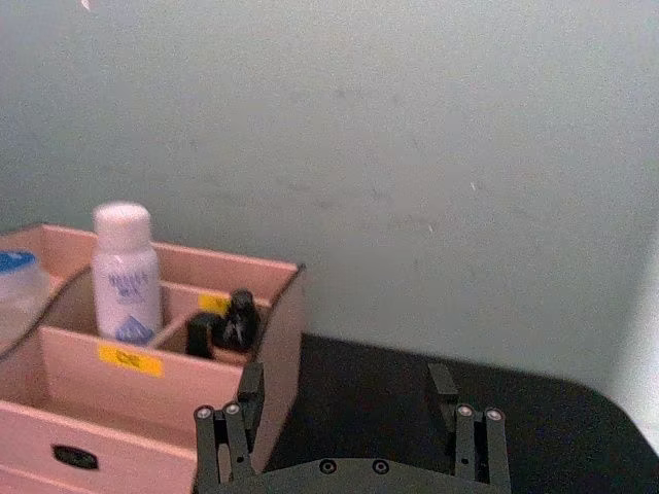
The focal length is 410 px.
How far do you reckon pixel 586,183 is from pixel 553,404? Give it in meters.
0.231
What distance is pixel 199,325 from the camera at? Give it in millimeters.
279
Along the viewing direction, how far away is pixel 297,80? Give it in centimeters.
42.7
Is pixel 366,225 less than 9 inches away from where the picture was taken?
No.
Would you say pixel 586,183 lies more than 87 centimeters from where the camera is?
No.
